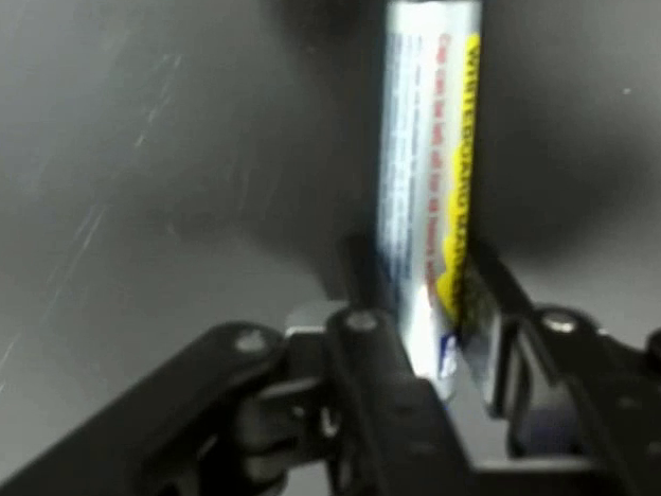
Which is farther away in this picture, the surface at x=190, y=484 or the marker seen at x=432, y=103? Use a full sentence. Of the two, the surface at x=190, y=484 and the marker seen at x=432, y=103, the farther is the marker seen at x=432, y=103.
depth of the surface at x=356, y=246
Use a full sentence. From the lens, the surface at x=356, y=246 is about 161 millimetres away.
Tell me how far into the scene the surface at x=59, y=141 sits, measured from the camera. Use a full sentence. The depth of the surface at x=59, y=141 is 164 millimetres.
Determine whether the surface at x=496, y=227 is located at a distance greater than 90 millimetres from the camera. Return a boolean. True
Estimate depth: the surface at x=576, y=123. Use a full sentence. The surface at x=576, y=123 is at a depth of 163 millimetres.
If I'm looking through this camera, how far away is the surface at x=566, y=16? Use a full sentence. The surface at x=566, y=16 has a depth from the camera of 155 millimetres.
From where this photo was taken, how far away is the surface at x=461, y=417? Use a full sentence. The z-distance from the camera to the surface at x=461, y=417 is 188 millimetres.
